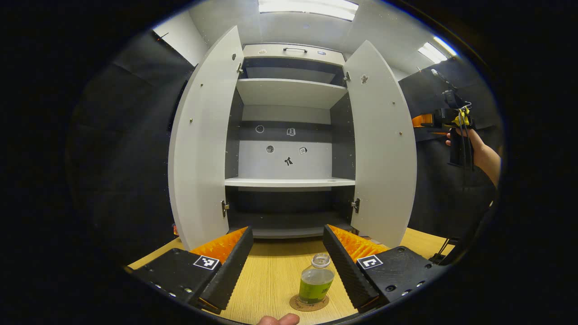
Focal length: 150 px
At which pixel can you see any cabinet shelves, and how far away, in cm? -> 289,182, 47.4 cm
